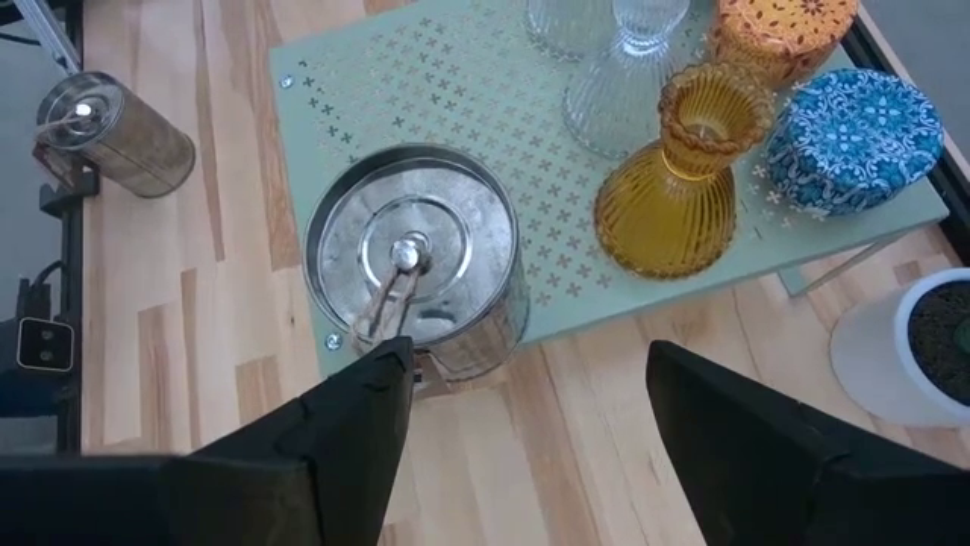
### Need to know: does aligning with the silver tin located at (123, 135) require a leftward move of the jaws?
yes

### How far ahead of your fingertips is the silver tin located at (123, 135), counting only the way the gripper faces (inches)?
approximately 12.6 in

